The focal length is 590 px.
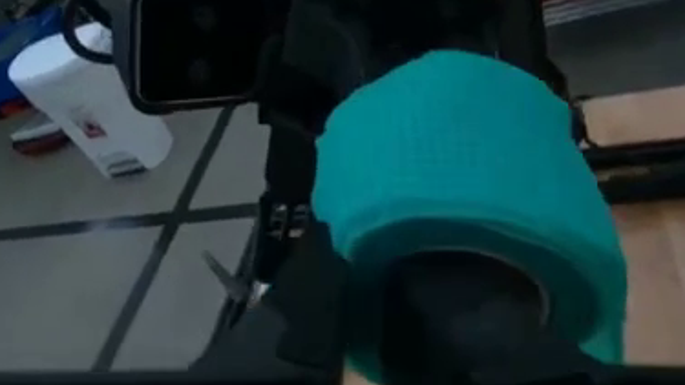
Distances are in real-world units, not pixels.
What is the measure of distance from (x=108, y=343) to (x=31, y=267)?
0.68m

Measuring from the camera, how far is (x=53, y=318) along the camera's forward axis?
2019 millimetres

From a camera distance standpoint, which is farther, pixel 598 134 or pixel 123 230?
pixel 123 230

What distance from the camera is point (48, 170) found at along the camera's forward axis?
9.109ft

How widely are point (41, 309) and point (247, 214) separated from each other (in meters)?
0.82

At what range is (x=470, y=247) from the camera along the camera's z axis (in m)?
0.09

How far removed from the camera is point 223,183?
2.23m

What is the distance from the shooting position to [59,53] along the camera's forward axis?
2152 mm

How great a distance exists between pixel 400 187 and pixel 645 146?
67.0cm

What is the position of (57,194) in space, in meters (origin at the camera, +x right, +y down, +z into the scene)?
(-1.286, 0.009, 2.598)

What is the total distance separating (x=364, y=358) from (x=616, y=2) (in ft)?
6.69

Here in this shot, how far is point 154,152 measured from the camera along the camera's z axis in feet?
8.08

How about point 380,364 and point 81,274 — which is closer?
point 380,364

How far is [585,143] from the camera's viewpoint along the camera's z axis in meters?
0.72

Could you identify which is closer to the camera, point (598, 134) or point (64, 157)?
point (598, 134)

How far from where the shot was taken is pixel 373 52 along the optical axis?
0.16 meters

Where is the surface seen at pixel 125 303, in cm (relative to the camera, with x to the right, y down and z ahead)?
(-72.2, 36.8, 194.6)

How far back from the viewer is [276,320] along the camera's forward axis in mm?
70

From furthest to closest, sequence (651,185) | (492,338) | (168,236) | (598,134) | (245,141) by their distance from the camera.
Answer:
(245,141)
(168,236)
(598,134)
(651,185)
(492,338)

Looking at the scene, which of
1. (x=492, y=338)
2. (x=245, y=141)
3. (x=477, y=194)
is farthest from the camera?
(x=245, y=141)

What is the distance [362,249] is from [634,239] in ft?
1.99

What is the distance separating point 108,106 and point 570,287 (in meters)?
2.36

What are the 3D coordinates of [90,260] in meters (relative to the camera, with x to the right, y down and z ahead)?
(-0.946, 0.253, 2.184)
